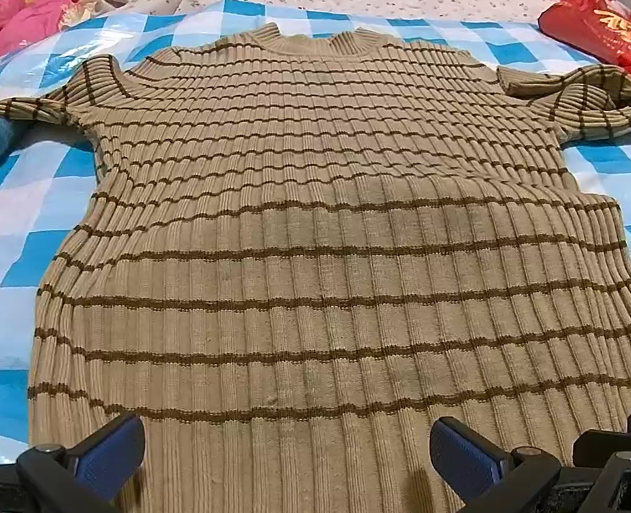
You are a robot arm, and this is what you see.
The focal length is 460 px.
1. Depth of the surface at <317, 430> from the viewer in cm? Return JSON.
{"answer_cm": 17.7}
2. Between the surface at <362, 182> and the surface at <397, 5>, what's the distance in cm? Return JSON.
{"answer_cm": 61.7}
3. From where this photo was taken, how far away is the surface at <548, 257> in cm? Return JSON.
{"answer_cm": 22.9}
